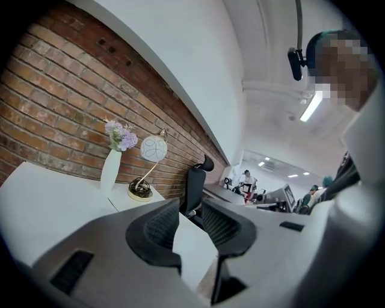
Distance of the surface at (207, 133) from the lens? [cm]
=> 104.4 centimeters.
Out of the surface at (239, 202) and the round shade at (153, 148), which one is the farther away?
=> The surface at (239, 202).
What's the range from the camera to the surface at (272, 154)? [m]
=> 2.347 meters.
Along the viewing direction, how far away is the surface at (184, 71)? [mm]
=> 427 millimeters.
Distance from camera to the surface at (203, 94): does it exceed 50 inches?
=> No.
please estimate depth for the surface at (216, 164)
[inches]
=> 75.7 inches.
